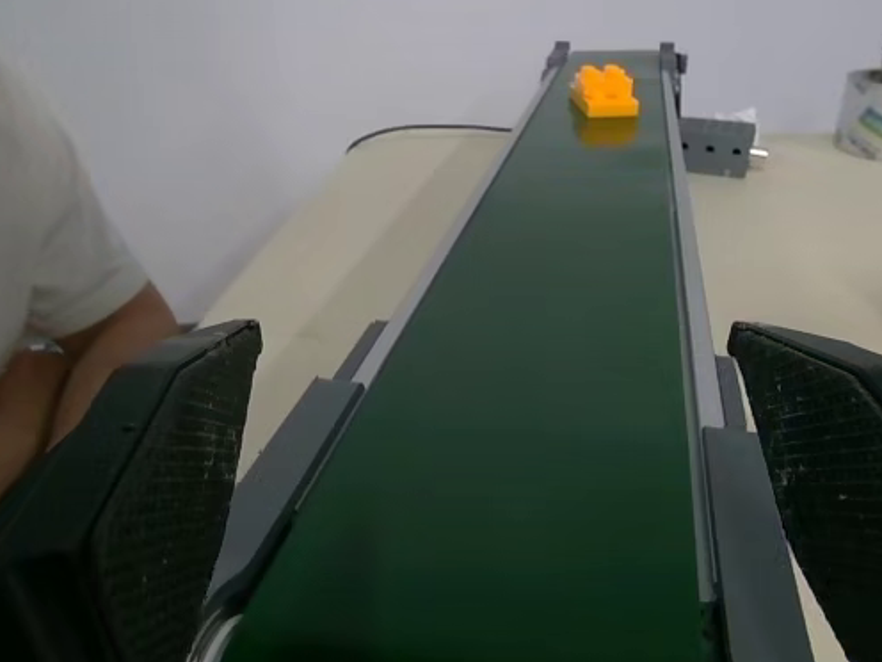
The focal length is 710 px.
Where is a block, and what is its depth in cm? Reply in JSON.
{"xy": [605, 88], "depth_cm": 45.4}
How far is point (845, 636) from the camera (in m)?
0.08
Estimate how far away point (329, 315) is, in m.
0.40
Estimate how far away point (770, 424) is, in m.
0.10
